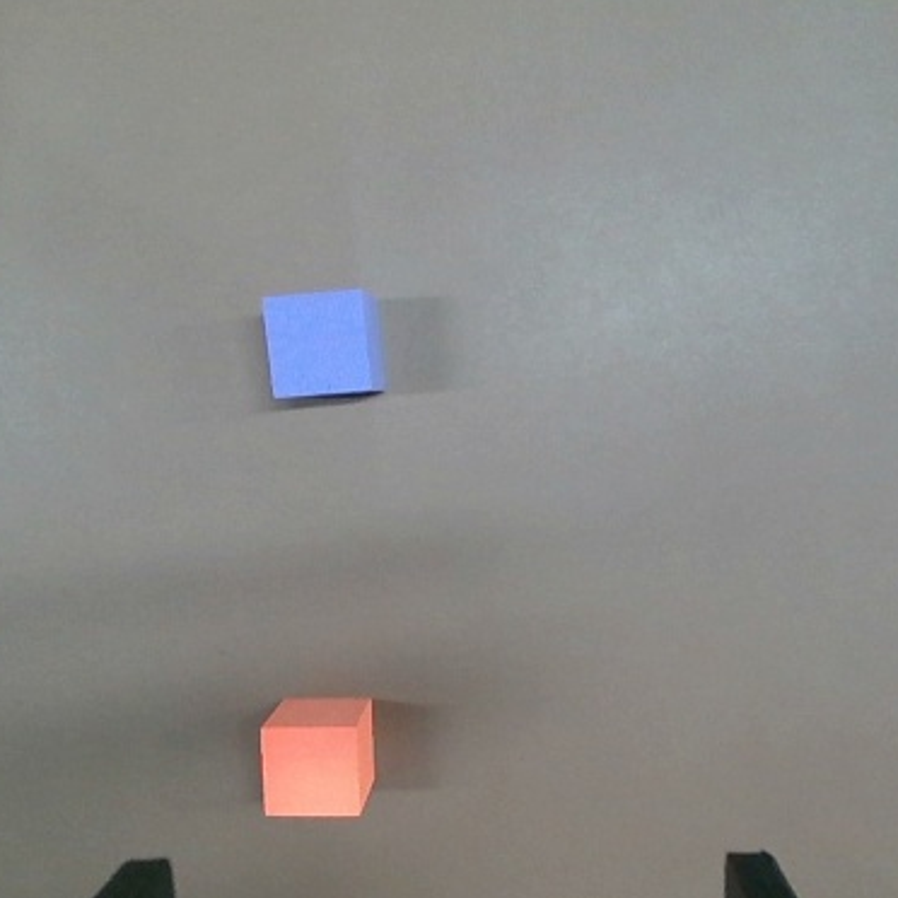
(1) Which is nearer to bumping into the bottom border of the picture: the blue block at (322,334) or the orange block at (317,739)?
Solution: The orange block.
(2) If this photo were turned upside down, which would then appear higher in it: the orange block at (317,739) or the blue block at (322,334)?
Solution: The orange block.
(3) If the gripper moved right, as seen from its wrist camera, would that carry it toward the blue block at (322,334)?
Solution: No.
